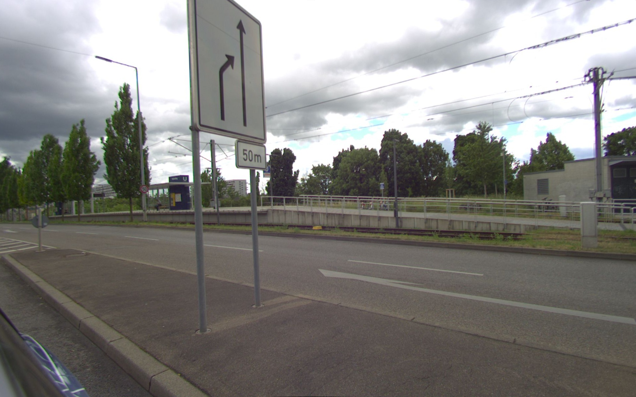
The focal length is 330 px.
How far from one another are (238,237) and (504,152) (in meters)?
26.3

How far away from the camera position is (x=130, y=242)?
44.3ft

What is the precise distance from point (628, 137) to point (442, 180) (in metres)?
21.7

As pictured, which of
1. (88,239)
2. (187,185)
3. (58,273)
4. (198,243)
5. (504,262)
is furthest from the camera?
(187,185)

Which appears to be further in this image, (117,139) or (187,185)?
(187,185)

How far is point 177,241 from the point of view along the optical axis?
1327 cm

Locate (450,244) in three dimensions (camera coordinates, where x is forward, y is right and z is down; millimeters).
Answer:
(9871, 4089, 1383)

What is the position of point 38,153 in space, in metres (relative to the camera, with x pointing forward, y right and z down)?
(43.20, -35.87, -5.63)

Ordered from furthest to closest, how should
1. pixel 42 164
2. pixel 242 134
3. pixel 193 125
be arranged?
pixel 42 164 → pixel 242 134 → pixel 193 125

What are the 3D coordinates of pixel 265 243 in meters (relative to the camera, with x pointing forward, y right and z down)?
(11.90, -1.72, 1.62)

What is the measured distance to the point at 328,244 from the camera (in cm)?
1142

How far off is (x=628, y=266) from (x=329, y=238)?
816cm

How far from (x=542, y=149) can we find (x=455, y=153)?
10.7 meters

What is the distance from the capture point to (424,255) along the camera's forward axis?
336 inches

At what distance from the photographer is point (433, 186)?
161 feet

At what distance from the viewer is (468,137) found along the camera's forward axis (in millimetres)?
43046

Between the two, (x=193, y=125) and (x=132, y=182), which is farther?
(x=132, y=182)

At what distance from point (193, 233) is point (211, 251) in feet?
24.3

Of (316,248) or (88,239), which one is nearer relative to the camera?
(316,248)

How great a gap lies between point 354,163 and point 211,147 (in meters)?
19.7

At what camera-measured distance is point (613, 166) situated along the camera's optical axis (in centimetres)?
2243

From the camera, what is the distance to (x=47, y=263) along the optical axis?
784cm

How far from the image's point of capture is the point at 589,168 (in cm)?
2393
